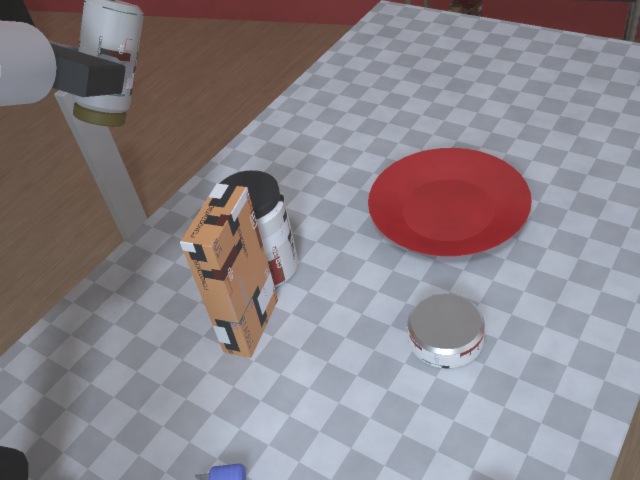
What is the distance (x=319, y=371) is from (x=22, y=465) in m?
0.317

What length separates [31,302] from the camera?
214.0 cm

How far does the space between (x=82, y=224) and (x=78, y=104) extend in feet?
5.716

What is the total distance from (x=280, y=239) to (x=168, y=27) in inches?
110.69

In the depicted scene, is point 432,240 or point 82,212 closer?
point 432,240

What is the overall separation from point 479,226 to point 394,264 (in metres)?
0.126

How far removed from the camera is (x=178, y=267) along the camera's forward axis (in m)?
0.920

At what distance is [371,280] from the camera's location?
0.858 m

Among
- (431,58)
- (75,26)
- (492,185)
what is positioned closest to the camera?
(492,185)

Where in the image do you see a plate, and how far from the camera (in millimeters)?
(449, 202), 933 millimeters

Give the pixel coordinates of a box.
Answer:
[231, 268]

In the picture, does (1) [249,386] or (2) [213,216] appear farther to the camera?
(1) [249,386]

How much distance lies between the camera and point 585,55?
3.760ft

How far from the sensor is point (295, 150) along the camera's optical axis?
3.502 ft

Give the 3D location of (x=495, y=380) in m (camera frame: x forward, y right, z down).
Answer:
(0.735, 0.190, 0.152)

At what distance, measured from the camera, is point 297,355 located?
0.793 m

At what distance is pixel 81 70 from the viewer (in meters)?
0.597

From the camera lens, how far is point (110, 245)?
2.278m

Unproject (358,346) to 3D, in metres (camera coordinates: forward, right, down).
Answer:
(0.790, 0.045, 0.124)
